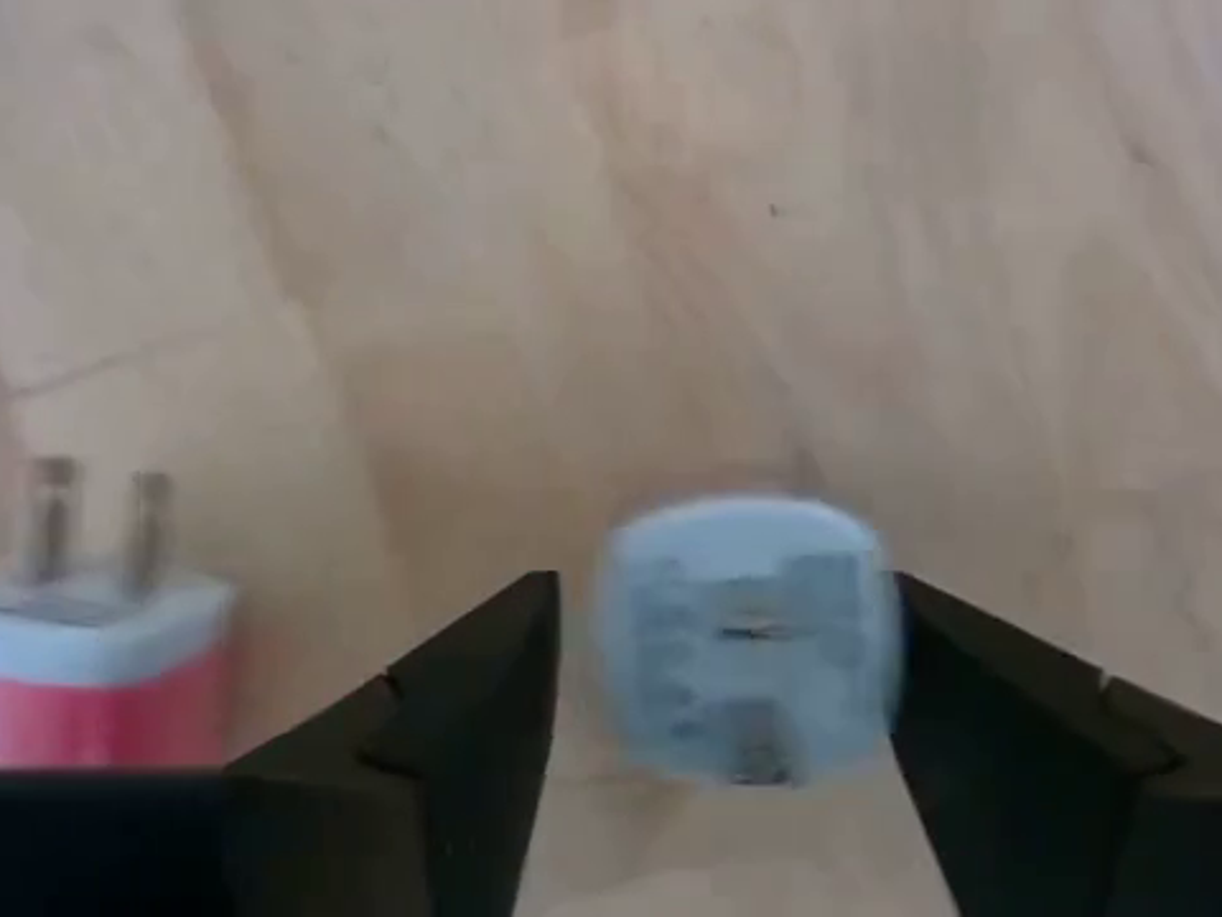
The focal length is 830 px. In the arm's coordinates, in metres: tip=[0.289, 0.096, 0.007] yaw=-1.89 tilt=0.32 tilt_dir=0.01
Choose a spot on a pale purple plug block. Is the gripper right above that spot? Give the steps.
Pale purple plug block: pixel (737, 635)
Where the gripper would land: (715, 602)
Gap right in the picture ≈ 0.003 m
Gap up in the picture ≈ 0.002 m
Picture right, in the arm's axes = (cos(yaw), sin(yaw)) = (cos(-1.89), sin(-1.89)) = (-0.314, -0.949)
Picture up, in the arm's axes = (-sin(yaw), cos(yaw)) = (0.949, -0.314)
Move = gap right × picture right + gap up × picture up = 0.003 × (-0.314, -0.949) + 0.002 × (0.949, -0.314) = (0.001, -0.003) m
Target = tip + move = (0.289, 0.096) + (0.001, -0.003) = (0.290, 0.093) m
Length of the move = √(0.001² + (-0.003)²) = 0.003 m
Lined up (within 0.02 m)? 0.003 < 0.02, so yes
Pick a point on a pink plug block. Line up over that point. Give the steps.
Pink plug block: pixel (70, 668)
Where the gripper would land: (715, 602)
Gap right in the picture ≈ -0.072 m
Gap up in the picture ≈ -0.004 m
Picture right, in the arm's axes = (cos(yaw), sin(yaw)) = (cos(-1.89), sin(-1.89)) = (-0.314, -0.949)
Picture up, in the arm's axes = (-sin(yaw), cos(yaw)) = (0.949, -0.314)
Move = gap right × picture right + gap up × picture up = -0.072 × (-0.314, -0.949) + (-0.004) × (0.949, -0.314) = (0.019, 0.070) m
Target = tip + move = (0.289, 0.096) + (0.019, 0.070) = (0.308, 0.166) m
Length of the move = √(0.019² + 0.070²) = 0.073 m
Already lined up (within 0.02 m)? 0.073 ≥ 0.02, so no
